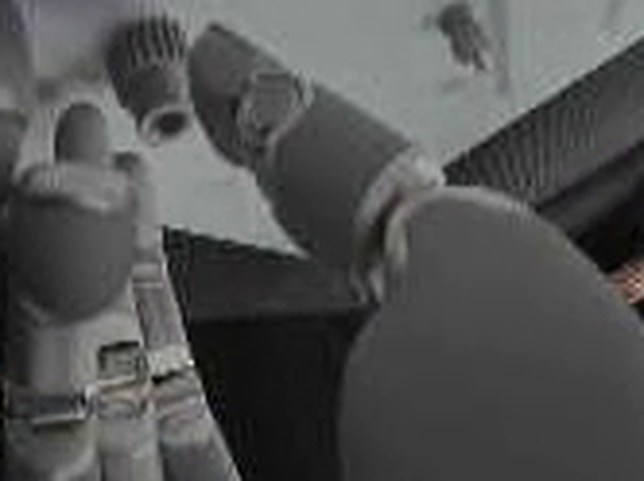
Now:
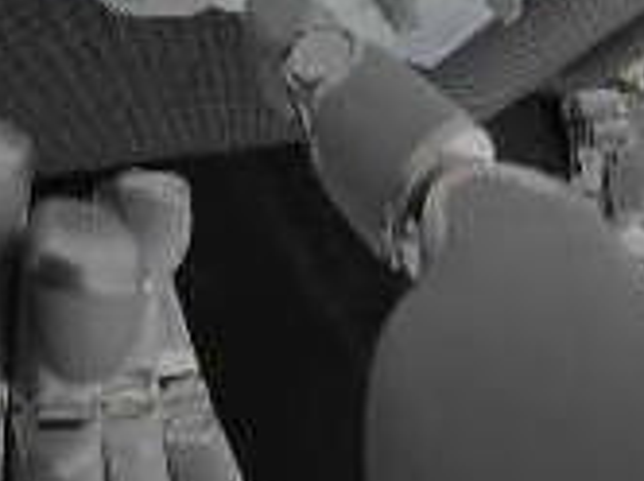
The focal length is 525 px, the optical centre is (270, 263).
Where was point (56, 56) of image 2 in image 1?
out of view
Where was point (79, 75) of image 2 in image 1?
out of view
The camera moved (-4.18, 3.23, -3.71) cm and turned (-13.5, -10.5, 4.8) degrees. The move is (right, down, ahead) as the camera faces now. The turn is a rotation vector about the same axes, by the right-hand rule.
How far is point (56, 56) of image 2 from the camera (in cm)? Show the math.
Same point in image 1: out of view, so can't triangulate
Estimated depth ≈ 18.5 cm
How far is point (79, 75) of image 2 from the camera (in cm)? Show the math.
Same point in image 1: out of view, so can't triangulate
Estimated depth ≈ 20.2 cm
